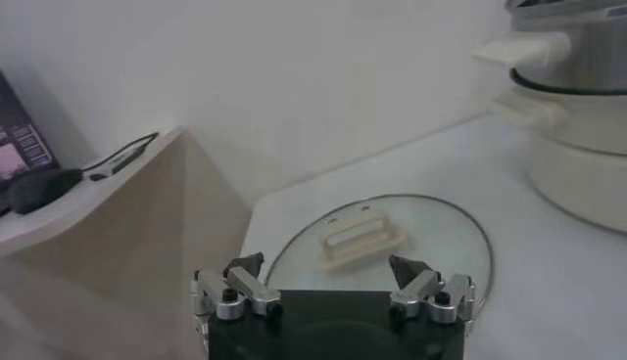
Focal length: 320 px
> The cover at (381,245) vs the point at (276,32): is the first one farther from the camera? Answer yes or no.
no
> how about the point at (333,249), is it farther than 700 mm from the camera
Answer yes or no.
no
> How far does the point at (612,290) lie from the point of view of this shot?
269 mm
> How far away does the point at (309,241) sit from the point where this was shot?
483 mm
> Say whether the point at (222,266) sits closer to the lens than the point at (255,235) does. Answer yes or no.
no
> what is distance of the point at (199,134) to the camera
652 mm
